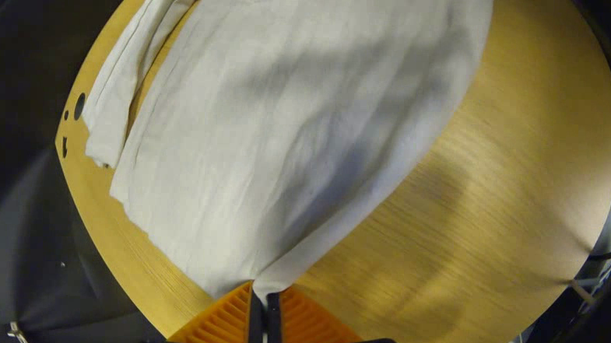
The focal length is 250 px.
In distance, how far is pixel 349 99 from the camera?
0.12 m

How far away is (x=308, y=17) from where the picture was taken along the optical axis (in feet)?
0.43

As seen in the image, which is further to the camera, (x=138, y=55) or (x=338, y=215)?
(x=138, y=55)

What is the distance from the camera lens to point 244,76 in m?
0.14

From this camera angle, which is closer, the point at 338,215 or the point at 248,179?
the point at 338,215

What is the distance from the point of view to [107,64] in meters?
0.25

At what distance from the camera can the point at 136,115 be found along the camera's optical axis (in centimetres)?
19.9

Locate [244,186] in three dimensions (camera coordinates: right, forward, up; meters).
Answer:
(-0.035, 0.140, -0.010)

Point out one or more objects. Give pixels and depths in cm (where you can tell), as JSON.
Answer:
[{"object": "trousers", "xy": [298, 90], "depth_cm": 13.1}, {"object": "tabletop", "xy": [493, 215]}]

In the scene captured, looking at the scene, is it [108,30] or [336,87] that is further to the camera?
[108,30]

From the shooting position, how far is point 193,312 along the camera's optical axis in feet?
0.51

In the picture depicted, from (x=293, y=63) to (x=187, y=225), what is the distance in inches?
5.57

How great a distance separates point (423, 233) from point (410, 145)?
0.156ft

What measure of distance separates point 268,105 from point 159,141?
102mm

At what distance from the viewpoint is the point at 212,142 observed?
0.15m

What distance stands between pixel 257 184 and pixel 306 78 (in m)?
0.07

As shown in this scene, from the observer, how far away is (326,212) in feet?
0.40

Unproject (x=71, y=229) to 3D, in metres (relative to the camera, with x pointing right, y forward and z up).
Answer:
(-0.580, 0.406, -0.171)
